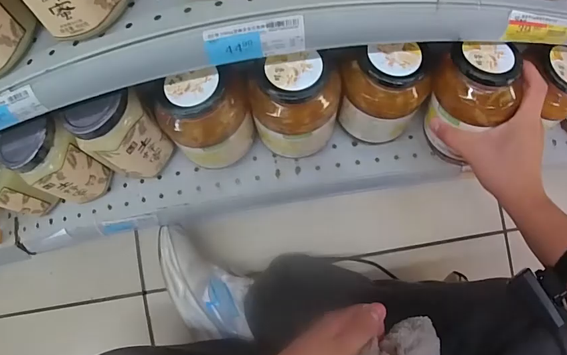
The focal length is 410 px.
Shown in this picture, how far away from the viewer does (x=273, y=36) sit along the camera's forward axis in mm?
325

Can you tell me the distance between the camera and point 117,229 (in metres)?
0.520

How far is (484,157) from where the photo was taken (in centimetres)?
38.2

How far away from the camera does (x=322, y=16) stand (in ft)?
1.024

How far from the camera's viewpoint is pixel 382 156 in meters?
0.515

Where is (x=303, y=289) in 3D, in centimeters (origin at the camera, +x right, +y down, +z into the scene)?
(2.6, 14.6, 52.2)

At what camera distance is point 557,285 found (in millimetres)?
318

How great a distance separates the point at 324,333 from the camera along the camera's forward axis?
1.082 feet

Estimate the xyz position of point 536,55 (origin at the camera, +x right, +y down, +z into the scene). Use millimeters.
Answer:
(276, -152, 389)

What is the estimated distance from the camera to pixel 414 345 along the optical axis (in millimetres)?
320

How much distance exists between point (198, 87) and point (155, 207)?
20.3cm

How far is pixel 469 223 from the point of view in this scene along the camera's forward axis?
65.7cm

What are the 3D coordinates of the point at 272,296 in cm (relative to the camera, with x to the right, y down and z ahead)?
(-1.6, 15.7, 53.3)

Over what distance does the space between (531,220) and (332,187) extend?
24.9 cm
